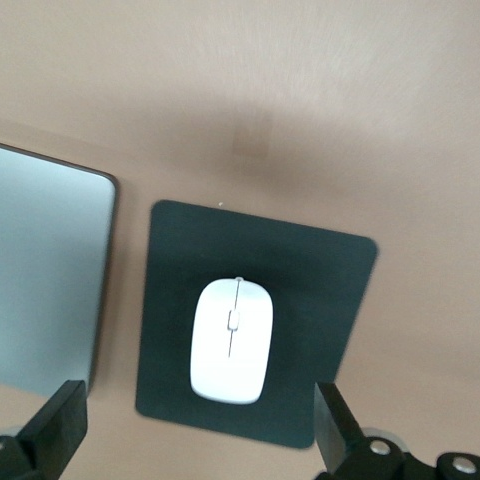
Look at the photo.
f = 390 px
Straight-line range from the fingertips to the laptop at pixel (8, 225): 21.1 cm.
The side-to-side move that centers the gripper on the white mouse at pixel (233, 317) is 1.6 cm to the right.
Looking down the gripper's axis, the fingertips are behind the white mouse at pixel (233, 317) by 12.6 cm.
